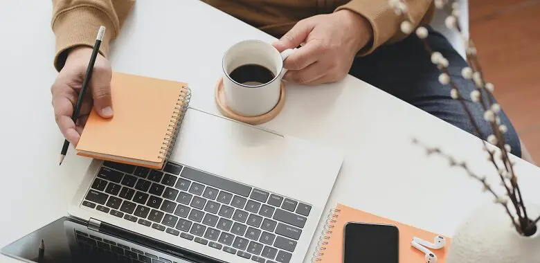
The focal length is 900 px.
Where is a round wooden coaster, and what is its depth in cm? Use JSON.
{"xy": [247, 118], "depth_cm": 119.2}
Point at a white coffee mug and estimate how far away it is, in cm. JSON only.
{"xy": [251, 89], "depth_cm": 113.8}
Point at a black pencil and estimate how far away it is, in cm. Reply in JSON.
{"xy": [84, 85], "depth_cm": 116.9}
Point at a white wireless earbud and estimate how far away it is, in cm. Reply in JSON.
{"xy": [433, 245], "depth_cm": 110.4}
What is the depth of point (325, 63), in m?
1.21
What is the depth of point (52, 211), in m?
1.15
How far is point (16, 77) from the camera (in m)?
1.25
